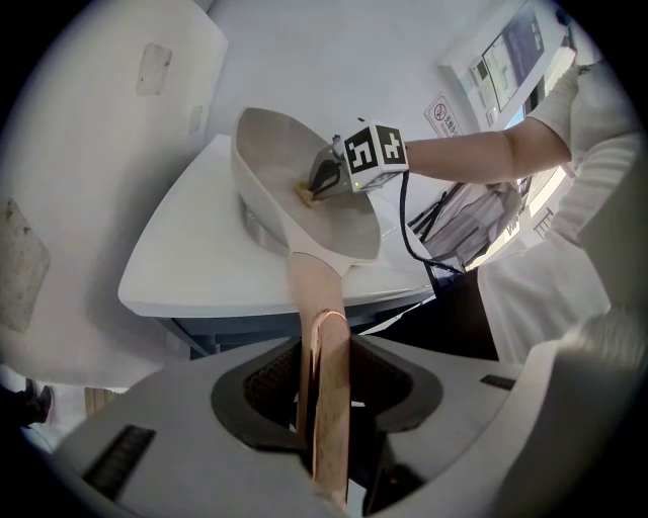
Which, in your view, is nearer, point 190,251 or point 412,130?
point 190,251

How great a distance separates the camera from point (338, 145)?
0.210m

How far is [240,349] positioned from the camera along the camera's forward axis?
0.072 metres

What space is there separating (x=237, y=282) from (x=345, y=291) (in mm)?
119

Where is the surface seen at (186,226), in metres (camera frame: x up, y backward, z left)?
(0.033, -0.118, 0.137)

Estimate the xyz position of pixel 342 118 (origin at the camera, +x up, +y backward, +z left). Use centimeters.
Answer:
(40.4, -34.4, -5.0)

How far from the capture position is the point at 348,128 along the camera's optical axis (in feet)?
1.214

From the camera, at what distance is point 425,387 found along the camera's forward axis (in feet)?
0.140

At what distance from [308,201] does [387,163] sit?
18.7 cm

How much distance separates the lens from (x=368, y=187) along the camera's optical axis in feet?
0.719

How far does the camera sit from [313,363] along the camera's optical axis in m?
0.087

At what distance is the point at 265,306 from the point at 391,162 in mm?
224

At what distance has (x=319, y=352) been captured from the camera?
91 millimetres

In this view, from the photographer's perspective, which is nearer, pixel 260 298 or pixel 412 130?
pixel 260 298

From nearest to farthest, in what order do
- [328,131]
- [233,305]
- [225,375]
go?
[225,375], [233,305], [328,131]

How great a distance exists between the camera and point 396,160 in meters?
0.178

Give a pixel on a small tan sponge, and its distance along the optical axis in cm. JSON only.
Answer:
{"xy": [307, 192], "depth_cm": 31.2}

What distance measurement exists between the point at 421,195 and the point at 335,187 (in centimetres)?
58.6
